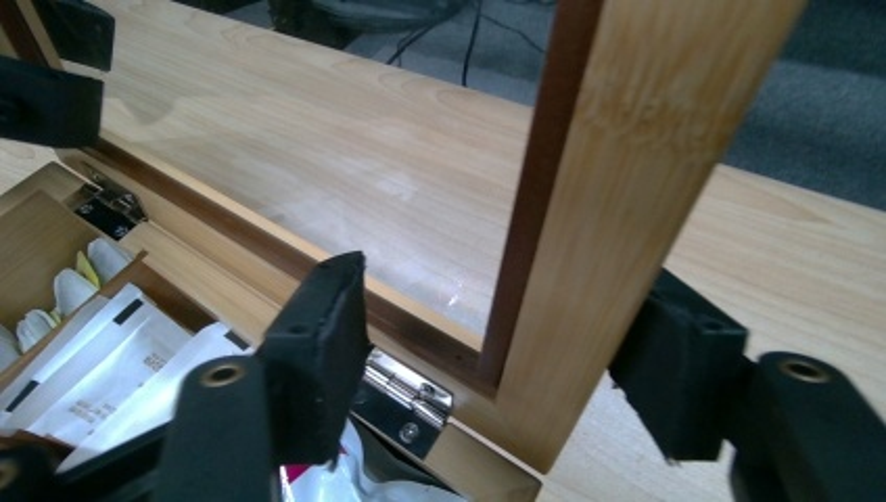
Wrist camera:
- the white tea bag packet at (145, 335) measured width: 0.8 inches
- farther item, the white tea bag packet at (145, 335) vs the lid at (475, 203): the lid
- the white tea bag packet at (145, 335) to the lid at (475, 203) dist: 6.5 inches
